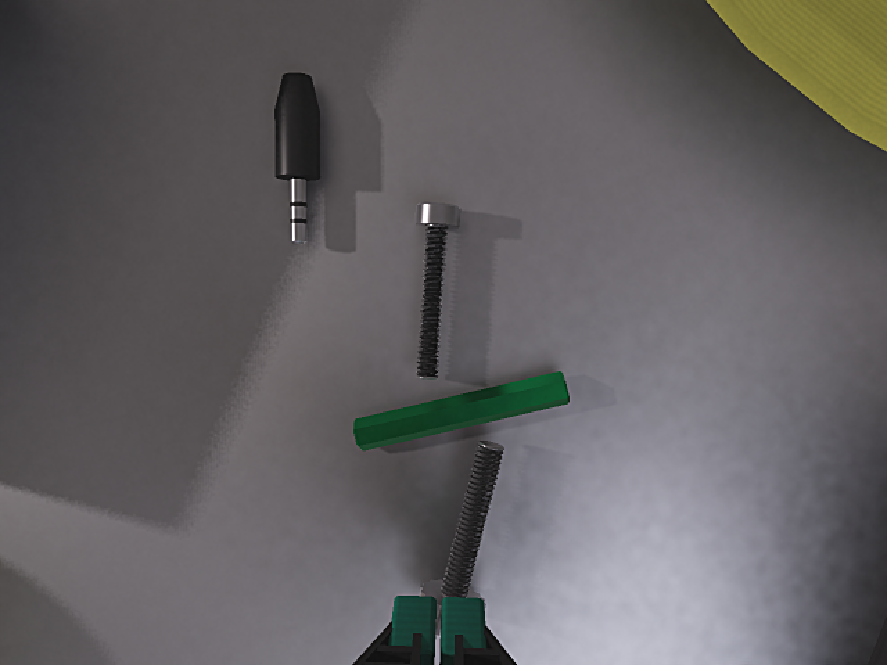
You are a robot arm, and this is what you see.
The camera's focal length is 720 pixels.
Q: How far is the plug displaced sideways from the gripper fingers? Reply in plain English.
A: 0.030 meters left or so.
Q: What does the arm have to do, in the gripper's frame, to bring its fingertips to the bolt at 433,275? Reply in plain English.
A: 0.002 meters left, 0.064 meters up and 0.024 meters forward in the hand's frame.
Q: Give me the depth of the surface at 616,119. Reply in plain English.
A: Close to 0.153 meters.
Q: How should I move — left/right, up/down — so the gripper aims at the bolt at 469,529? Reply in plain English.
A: Go 0.006 meters right and 0.013 meters up.
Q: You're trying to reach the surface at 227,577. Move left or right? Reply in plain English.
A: Left, that's it.
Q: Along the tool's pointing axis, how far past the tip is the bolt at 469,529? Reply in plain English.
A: Something like 0.011 meters.
